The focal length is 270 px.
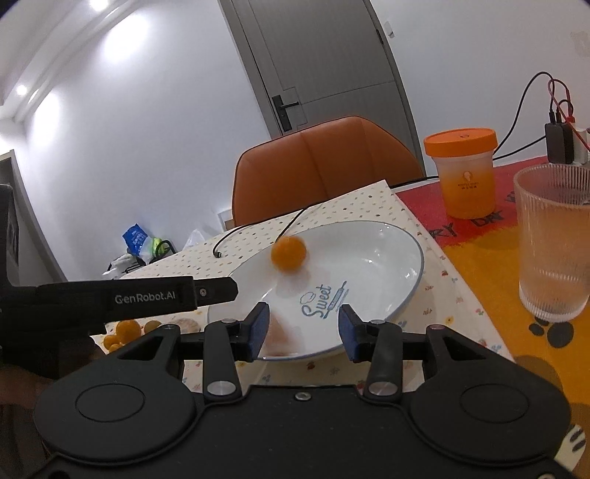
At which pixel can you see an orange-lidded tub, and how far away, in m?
(465,173), 0.284 m

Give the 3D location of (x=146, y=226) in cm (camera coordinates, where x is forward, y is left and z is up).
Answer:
(190.2, 121.8, 13.5)

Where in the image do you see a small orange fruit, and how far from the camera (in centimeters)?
(288,254), 31.1 centimeters

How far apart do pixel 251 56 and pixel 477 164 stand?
163.1 centimetres

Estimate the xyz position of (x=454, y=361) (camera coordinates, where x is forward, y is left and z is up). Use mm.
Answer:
(63, -42, -33)

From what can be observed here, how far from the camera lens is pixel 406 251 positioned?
24.3 cm

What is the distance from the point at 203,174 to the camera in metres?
1.73

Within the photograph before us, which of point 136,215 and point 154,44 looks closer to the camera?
point 154,44

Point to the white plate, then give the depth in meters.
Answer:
[384,258], 0.271 meters

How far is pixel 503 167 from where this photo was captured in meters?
0.42

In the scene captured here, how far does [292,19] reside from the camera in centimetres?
128.2

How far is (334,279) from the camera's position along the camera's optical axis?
29.0 centimetres

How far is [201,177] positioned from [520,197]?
1.85m

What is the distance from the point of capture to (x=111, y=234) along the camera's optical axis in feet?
6.39

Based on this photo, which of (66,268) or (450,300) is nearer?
(450,300)

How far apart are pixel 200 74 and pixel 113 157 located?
0.94m

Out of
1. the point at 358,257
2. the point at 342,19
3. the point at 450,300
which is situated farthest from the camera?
the point at 342,19

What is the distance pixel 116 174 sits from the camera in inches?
68.29

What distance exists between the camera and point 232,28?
4.280 ft

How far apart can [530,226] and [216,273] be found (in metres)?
0.41

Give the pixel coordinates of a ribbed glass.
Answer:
(553,243)
